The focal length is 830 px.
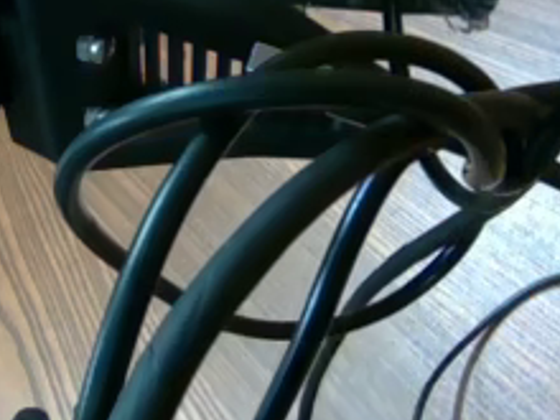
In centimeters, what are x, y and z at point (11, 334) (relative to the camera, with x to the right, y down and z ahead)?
(-20.6, 9.8, 61.9)

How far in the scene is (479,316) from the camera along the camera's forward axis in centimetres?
42.9

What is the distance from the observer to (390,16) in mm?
189

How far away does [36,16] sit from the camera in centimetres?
13.9

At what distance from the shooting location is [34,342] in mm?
601

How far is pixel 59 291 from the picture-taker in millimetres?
608

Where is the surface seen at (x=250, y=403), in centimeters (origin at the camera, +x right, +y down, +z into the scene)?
(-1.8, 10.7, 47.6)

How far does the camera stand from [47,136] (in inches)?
6.44

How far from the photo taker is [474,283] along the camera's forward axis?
1.438 ft

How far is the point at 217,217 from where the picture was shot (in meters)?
0.550

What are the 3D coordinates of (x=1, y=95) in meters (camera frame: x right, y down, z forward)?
(-0.057, -0.023, 0.162)

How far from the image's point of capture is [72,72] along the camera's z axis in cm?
15.1

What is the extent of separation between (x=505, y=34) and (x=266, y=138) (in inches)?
14.14

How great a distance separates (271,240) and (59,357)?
1.743 feet
